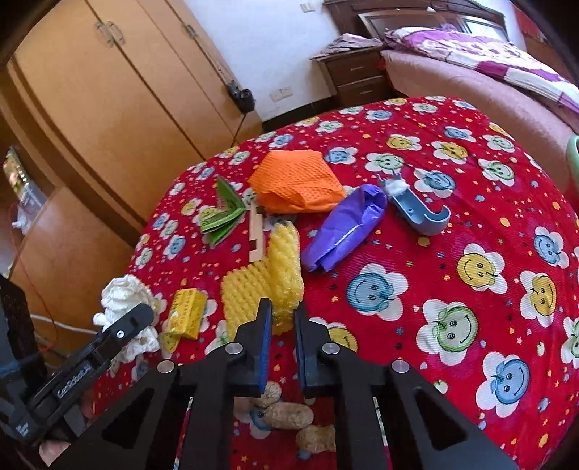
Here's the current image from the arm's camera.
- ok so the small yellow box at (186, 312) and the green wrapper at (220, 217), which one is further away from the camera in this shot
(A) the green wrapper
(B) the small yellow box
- A
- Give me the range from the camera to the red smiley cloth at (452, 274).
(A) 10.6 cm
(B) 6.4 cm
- A
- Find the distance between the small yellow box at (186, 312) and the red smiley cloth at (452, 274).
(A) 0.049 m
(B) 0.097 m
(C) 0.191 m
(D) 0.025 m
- C
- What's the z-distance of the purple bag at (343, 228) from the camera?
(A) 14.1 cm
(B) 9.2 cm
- A
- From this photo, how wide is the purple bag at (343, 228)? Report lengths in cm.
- 3.0 cm
